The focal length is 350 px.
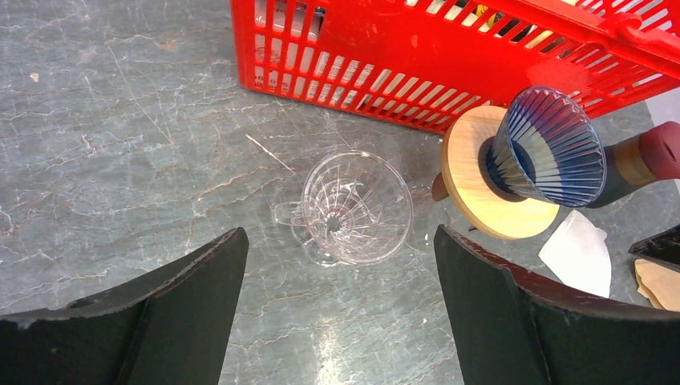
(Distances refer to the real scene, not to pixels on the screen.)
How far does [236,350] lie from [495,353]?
0.930 ft

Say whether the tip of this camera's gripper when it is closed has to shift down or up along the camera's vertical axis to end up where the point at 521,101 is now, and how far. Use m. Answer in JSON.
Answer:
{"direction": "up", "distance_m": 0.088}

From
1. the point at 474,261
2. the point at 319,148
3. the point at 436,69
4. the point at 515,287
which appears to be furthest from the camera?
the point at 319,148

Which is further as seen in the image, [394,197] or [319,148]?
[319,148]

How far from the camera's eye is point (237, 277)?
5.34 inches

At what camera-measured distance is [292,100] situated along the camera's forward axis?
0.414 m

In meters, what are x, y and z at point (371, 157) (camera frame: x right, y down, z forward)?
(0.025, -0.034, 0.329)

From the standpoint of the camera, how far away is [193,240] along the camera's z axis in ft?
1.090

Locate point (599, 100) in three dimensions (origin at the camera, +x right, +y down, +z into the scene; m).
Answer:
(0.261, -0.095, 0.352)

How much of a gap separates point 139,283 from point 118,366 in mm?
27

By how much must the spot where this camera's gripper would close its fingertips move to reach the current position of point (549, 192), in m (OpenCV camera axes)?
(0.165, -0.020, 0.126)

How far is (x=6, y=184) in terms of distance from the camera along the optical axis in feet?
0.972

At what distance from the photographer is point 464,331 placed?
4.49 inches

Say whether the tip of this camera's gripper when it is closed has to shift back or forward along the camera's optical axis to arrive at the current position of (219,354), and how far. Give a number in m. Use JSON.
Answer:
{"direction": "back", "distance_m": 0.035}

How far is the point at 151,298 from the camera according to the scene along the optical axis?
7.6cm

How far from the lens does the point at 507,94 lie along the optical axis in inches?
13.91

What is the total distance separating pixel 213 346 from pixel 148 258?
0.812 ft

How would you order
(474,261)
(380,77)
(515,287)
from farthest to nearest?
(380,77) > (474,261) > (515,287)

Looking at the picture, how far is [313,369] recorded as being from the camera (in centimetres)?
33.3

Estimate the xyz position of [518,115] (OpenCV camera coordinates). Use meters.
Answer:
(0.138, -0.062, 0.275)

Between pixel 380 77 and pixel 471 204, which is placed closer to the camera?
pixel 471 204

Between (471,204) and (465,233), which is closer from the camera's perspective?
(471,204)

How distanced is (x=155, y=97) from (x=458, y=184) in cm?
31.6

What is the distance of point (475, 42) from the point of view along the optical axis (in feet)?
0.931

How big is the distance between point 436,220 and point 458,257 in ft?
1.046

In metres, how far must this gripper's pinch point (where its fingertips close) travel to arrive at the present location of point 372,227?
0.219

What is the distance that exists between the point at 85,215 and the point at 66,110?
107 mm
